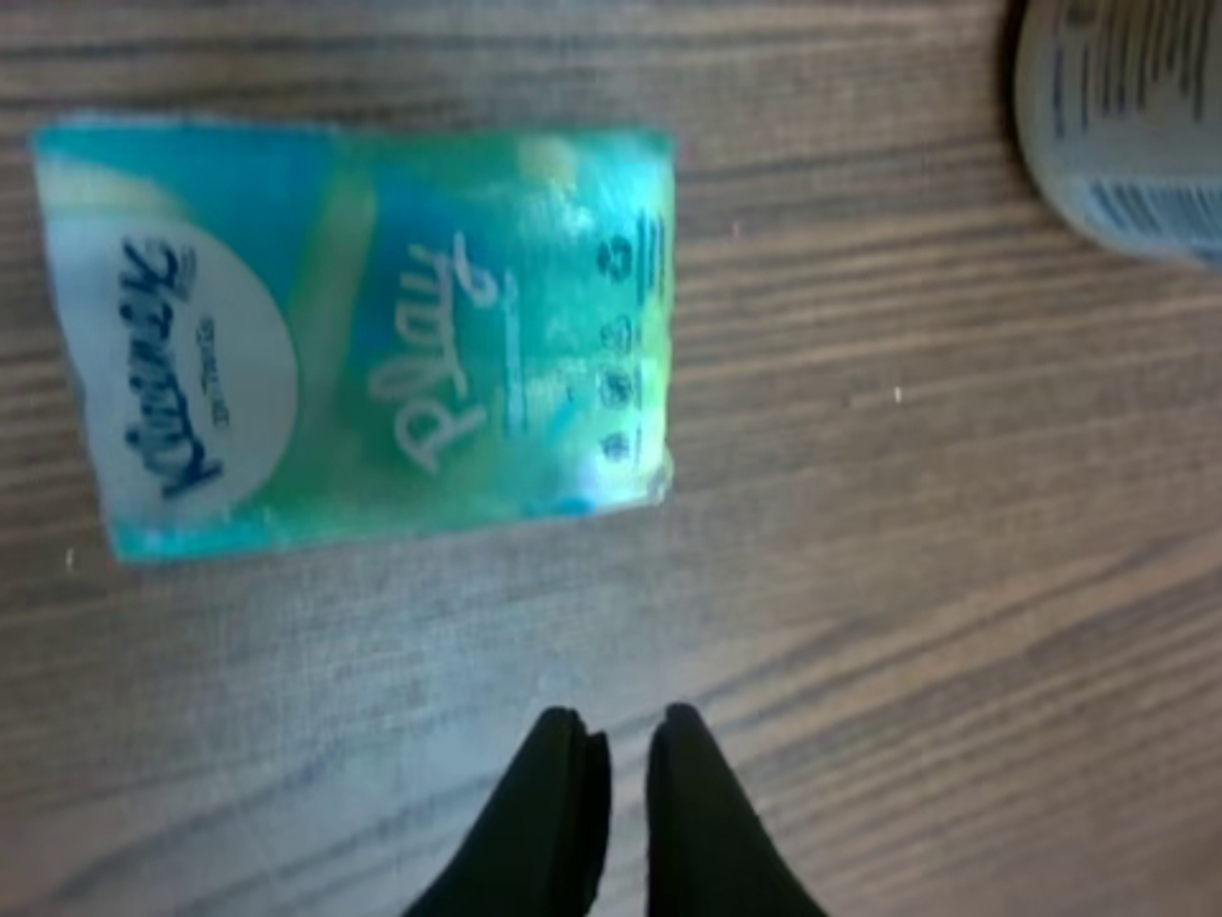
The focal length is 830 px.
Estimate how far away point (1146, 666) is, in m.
0.197
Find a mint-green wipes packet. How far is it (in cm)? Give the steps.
Pixel: (367, 306)
Edge pixels: (64, 338), (668, 338)
Size in the image = 668 - 64 = 604 px
Physical size ≈ 7.2 cm
Distance from the camera = focal length · physical size / size in the image = 830 · 7.2 / 604 = 9.9 cm
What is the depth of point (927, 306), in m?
0.150
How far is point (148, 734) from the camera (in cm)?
14.1
